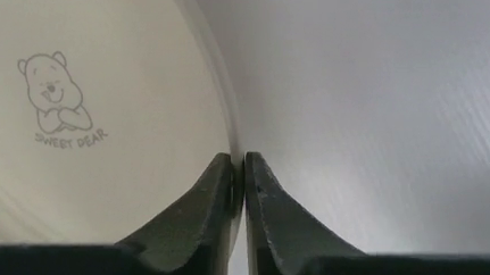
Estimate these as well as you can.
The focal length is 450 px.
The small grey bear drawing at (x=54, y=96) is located 9.0 centimetres from the end effector's fingertips.
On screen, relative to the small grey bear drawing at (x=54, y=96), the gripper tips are lower.
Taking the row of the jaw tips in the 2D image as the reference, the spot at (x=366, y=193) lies below it.
